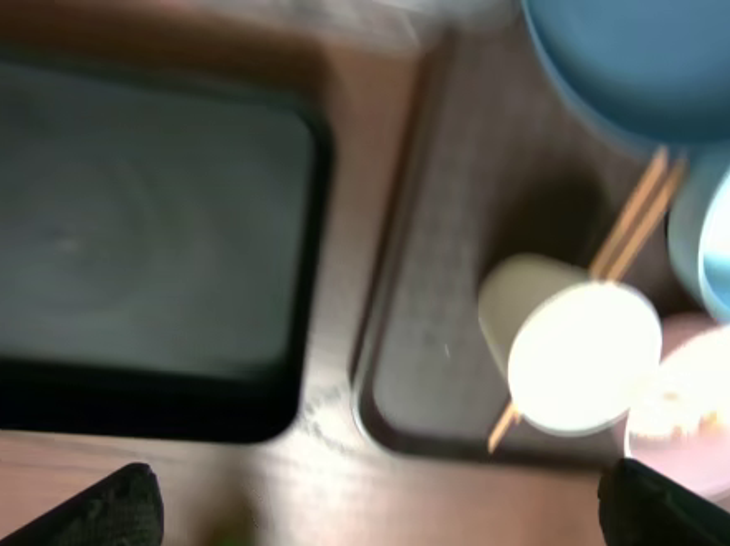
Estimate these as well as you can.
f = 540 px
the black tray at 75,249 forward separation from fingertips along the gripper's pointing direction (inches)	7.8
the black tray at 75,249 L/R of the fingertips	left
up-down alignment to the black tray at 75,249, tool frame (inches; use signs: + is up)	-1.2
